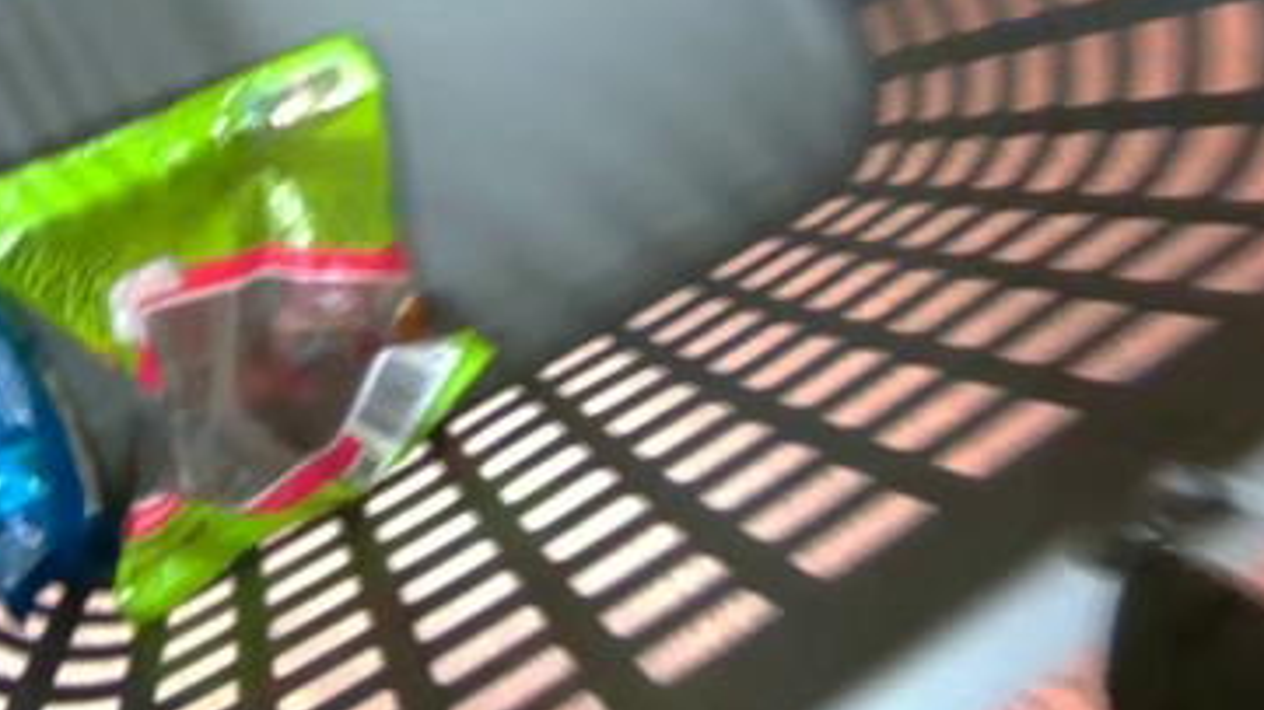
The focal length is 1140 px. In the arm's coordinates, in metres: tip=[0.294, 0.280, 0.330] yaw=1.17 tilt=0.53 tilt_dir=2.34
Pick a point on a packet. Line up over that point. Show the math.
Packet: pixel (197, 239)
Spot straight below the gripper: (312, 330)
Error right in the picture ≈ -0.036 m
Error up in the picture ≈ 0.028 m
Picture right, in the arm's axes = (cos(yaw), sin(yaw)) = (cos(1.17), sin(1.17)) = (0.390, 0.921)
Picture up, in the arm's axes = (-sin(yaw), cos(yaw)) = (-0.921, 0.390)
Move = error right × picture right + error up × picture up = -0.036 × (0.390, 0.921) + 0.028 × (-0.921, 0.390) = (-0.040, -0.022) m
Target = tip + move = (0.294, 0.280) + (-0.040, -0.022) = (0.254, 0.258) m
Distance to move = √((-0.040)² + (-0.022)²) = 0.046 m
Lined up to begin with (within 0.02 m)? 0.046 ≥ 0.02, so no
